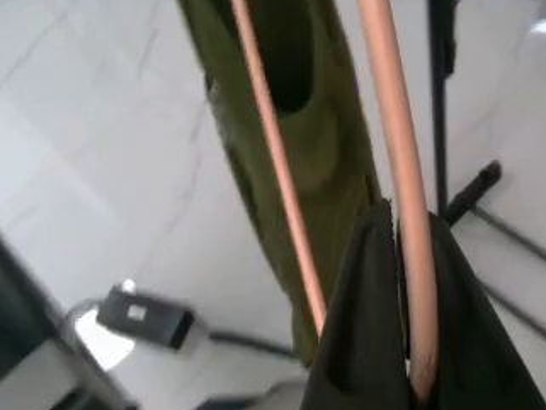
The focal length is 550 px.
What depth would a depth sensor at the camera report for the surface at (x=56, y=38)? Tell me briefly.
I'd estimate 6.6 feet.
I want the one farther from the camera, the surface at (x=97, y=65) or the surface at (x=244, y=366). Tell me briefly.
The surface at (x=97, y=65) is the more distant one.
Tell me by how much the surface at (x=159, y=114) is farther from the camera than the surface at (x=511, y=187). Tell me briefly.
by 1.4 feet
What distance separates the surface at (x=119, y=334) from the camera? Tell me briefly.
Around 4.2 feet.
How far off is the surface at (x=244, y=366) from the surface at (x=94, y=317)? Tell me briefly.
Roughly 1.3 feet in a straight line.
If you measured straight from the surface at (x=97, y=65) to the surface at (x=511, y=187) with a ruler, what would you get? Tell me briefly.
Around 4.3 feet, point to point.
